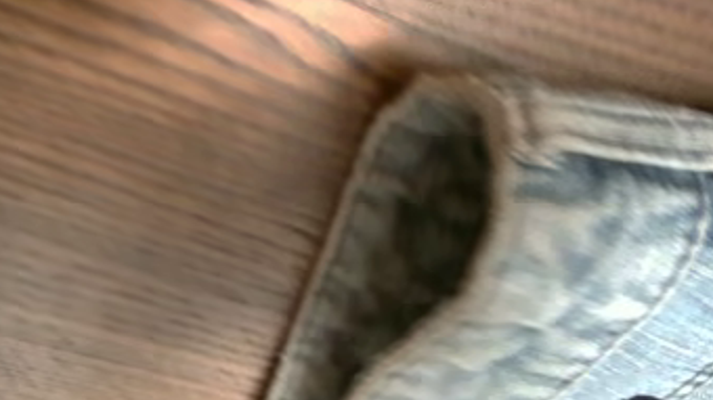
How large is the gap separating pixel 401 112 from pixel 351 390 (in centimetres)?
8.0

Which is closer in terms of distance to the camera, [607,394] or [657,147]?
[657,147]

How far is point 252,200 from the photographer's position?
0.546ft

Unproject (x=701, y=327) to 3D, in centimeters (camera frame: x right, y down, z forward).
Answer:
(10.2, 3.8, 21.3)

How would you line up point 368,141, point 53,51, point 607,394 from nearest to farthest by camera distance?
1. point 53,51
2. point 368,141
3. point 607,394

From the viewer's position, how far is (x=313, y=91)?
16.0cm

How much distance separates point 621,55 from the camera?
175 mm

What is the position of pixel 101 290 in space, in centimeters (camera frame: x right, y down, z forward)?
(-6.4, 2.3, 16.6)

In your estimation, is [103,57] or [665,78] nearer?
[103,57]

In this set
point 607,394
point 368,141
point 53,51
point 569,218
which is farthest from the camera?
point 607,394

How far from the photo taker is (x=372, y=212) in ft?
0.574

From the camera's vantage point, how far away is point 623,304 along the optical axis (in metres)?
0.204

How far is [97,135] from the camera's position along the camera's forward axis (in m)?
0.152

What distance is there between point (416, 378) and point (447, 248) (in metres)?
0.041

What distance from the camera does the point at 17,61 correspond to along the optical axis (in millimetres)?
142

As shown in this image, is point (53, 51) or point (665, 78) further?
point (665, 78)

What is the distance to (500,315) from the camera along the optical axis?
19.5 centimetres

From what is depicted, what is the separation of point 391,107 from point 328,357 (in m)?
0.070

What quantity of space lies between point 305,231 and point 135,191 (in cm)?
4.3

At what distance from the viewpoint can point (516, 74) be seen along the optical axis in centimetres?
17.1

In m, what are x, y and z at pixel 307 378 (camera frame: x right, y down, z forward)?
(-0.014, 0.049, 0.188)

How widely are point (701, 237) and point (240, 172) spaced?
0.431 feet
